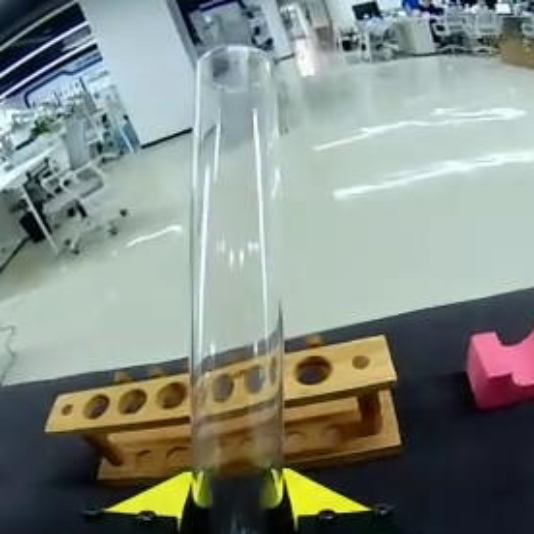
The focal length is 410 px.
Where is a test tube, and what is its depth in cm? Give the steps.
Location: (238, 316)
Edges: (192, 398), (281, 396)
Size in the image = √((281 - 192)² + (398 - 396)²) = 89 px
Real size ≈ 2.0 cm
Distance = focal length · real size / size in the image = 410 · 2.0 / 89 = 9.2 cm
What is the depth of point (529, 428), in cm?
23.6
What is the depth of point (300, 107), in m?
3.986
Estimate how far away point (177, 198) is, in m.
3.018
